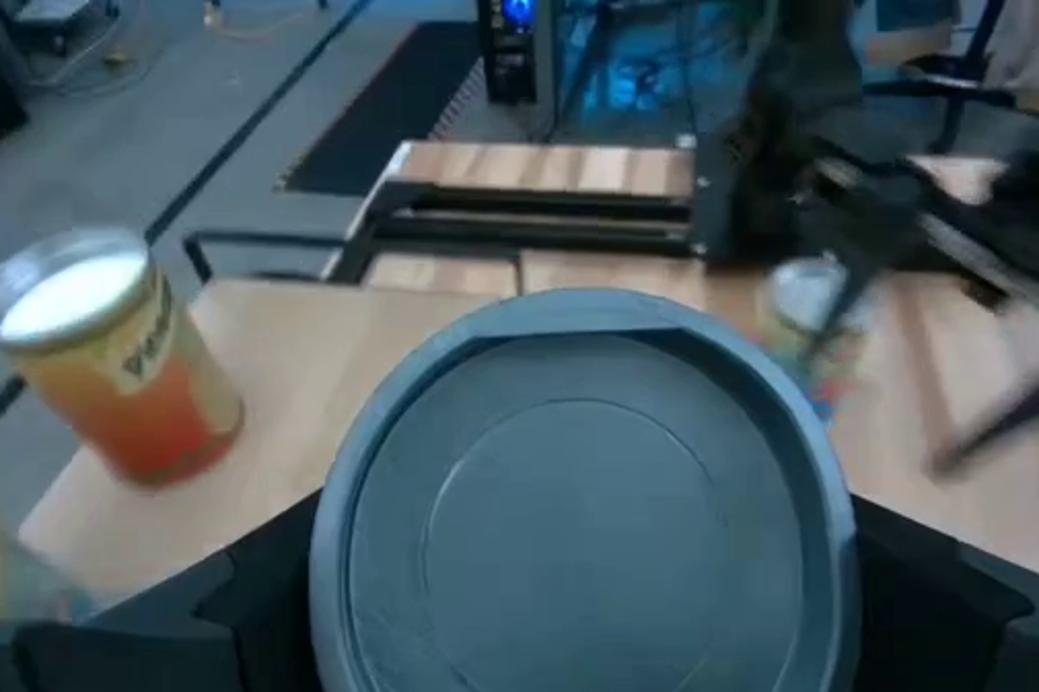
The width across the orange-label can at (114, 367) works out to 0.064 m.
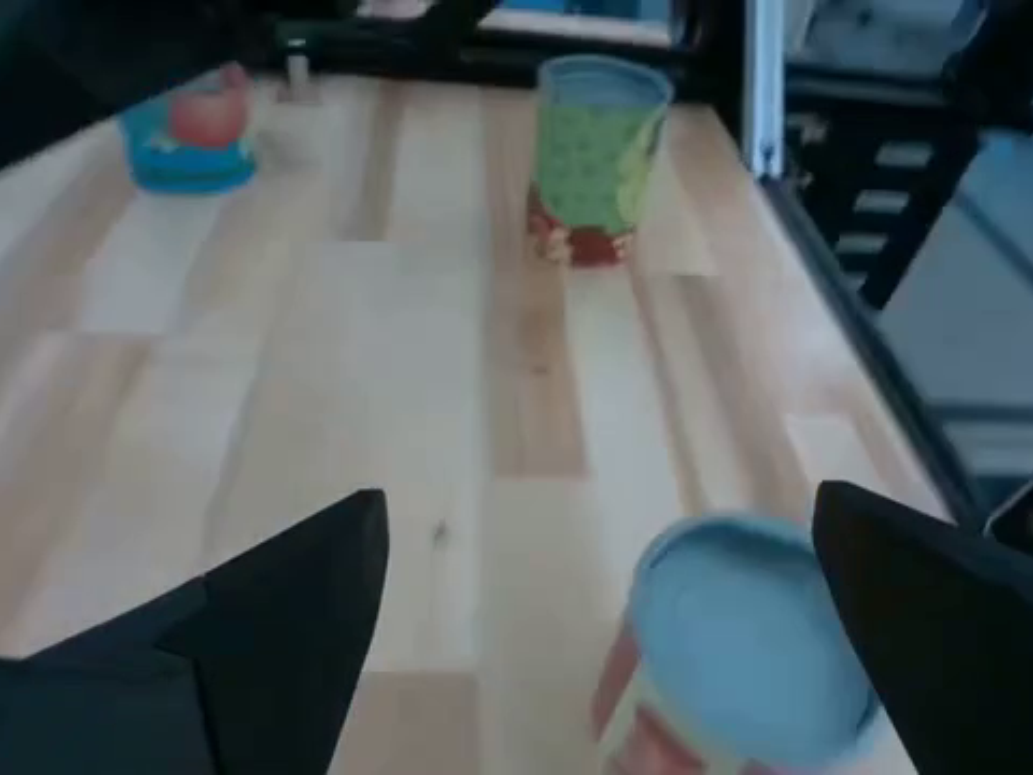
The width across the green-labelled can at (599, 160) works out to 0.055 m.
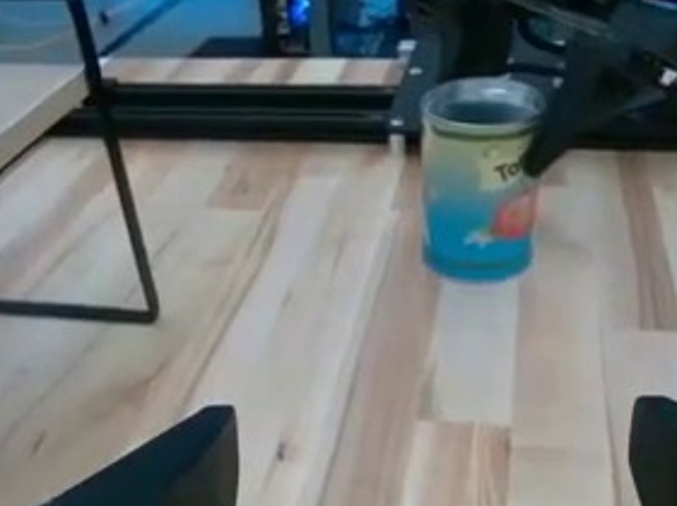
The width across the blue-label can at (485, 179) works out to 0.059 m.
